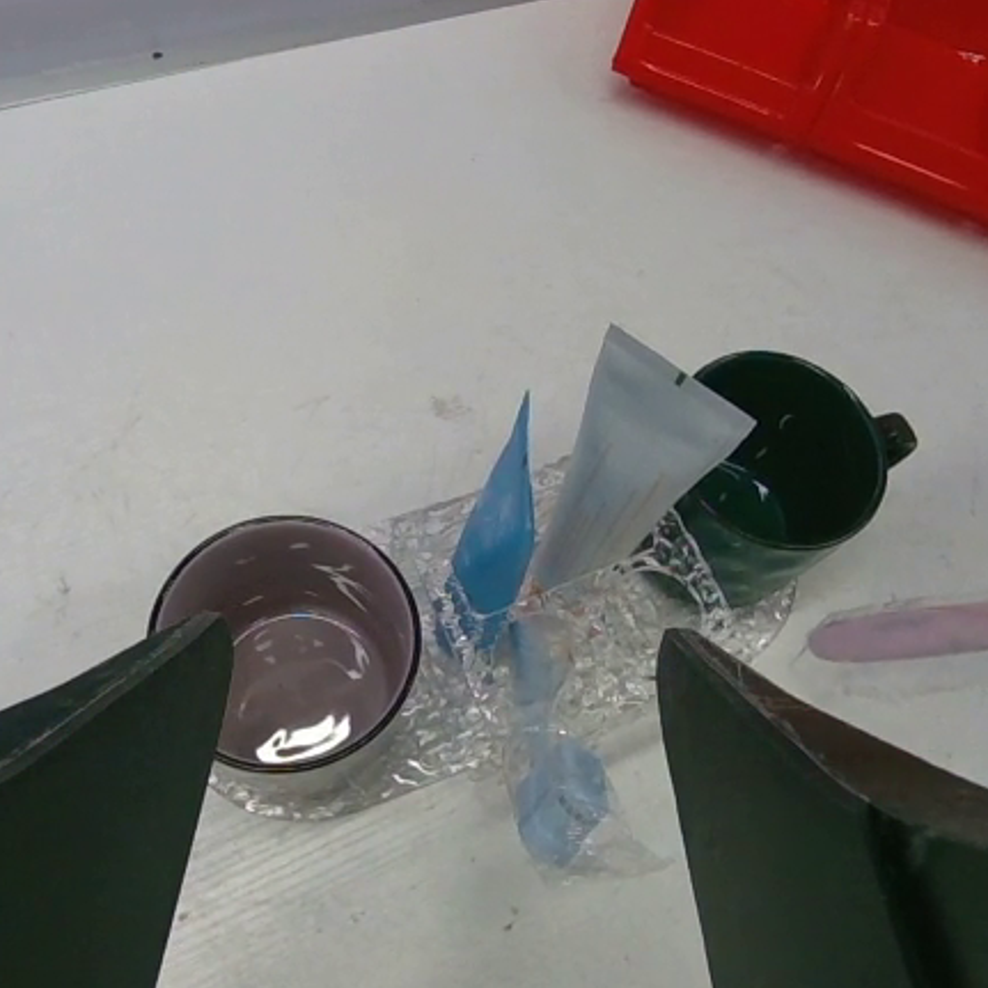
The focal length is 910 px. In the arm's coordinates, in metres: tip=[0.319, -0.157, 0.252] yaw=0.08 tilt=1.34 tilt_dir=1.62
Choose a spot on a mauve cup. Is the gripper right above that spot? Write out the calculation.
Mauve cup: pixel (319, 608)
Going straight down, the gripper lands at: (386, 835)
Gap right in the picture ≈ -0.033 m
Gap up in the picture ≈ 0.084 m
Picture right, in the arm's axes = (cos(yaw), sin(yaw)) = (cos(0.08), sin(0.08)) = (0.997, 0.080)
Picture up, in the arm's axes = (-sin(yaw), cos(yaw)) = (-0.080, 0.997)
Move = gap right · picture right + gap up · picture up = -0.033 · (0.997, 0.080) + 0.084 · (-0.080, 0.997) = (-0.040, 0.081) m
Target = tip + move = (0.319, -0.157) + (-0.040, 0.081) = (0.279, -0.076) m
Distance to move = √((-0.040)² + 0.081²) = 0.090 m
Lined up (within 0.02 m)? 0.090 ≥ 0.02, so no
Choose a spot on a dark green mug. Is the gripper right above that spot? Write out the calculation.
Dark green mug: pixel (803, 484)
Going straight down, the gripper lands at: (386, 835)
Gap right in the picture ≈ 0.177 m
Gap up in the picture ≈ 0.151 m
Picture right, in the arm's axes = (cos(yaw), sin(yaw)) = (cos(0.08), sin(0.08)) = (0.997, 0.080)
Picture up, in the arm's axes = (-sin(yaw), cos(yaw)) = (-0.080, 0.997)
Move = gap right · picture right + gap up · picture up = 0.177 · (0.997, 0.080) + 0.151 · (-0.080, 0.997) = (0.164, 0.165) m
Target = tip + move = (0.319, -0.157) + (0.164, 0.165) = (0.483, 0.008) m
Distance to move = √(0.164² + 0.165²) = 0.233 m
Lined up (within 0.02 m)? 0.233 ≥ 0.02, so no
